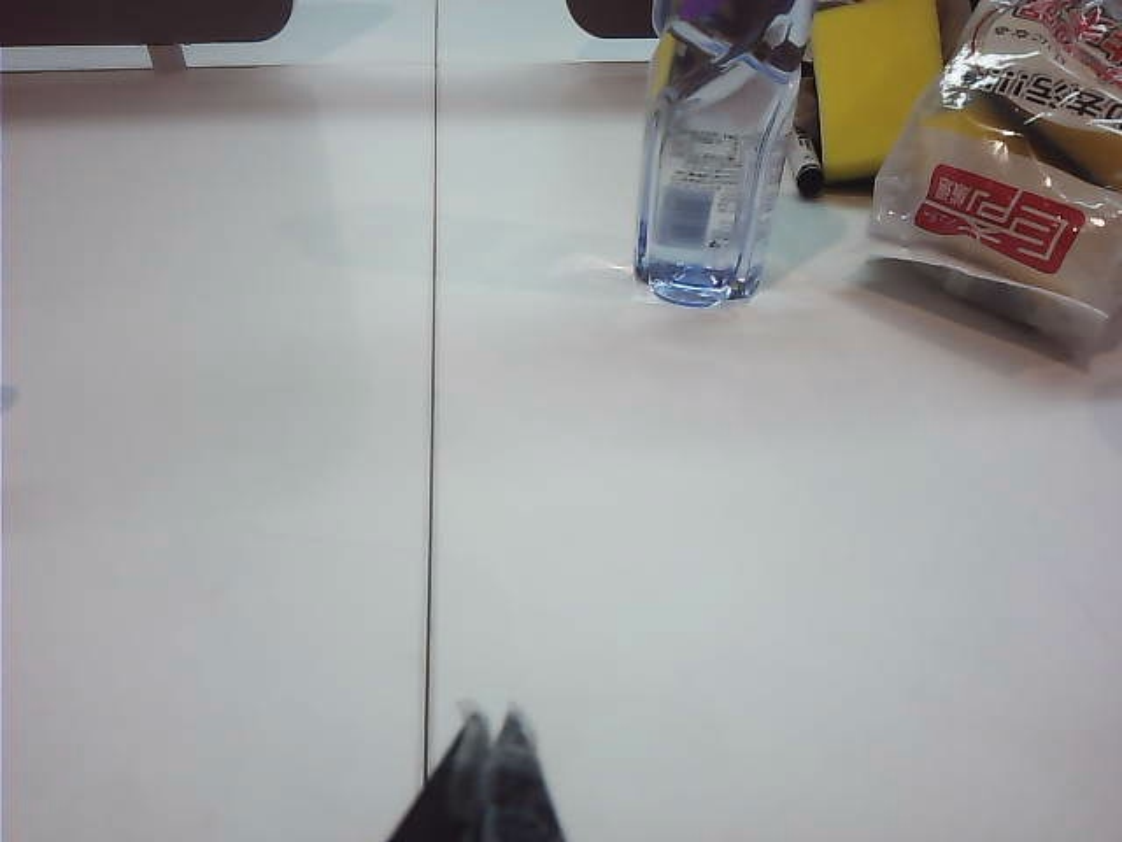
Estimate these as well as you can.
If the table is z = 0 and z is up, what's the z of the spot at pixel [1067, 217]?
Its height is 5.7 cm.
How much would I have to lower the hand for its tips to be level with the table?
The tips are 10.4 cm up.
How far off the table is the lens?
The camera is at 19.5 cm.
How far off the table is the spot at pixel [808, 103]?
It's 3.1 cm up.
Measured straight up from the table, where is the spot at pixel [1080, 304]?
Its height is 2.7 cm.
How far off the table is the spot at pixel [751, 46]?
It's 10.8 cm up.
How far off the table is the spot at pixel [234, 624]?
Its height is 0.0 cm.
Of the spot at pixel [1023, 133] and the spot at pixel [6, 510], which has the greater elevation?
It's the spot at pixel [1023, 133].
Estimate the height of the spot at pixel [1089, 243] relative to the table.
It's 5.1 cm up.
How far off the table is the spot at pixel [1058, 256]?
It's 4.3 cm up.
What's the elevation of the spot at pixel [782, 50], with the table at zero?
Its height is 10.6 cm.
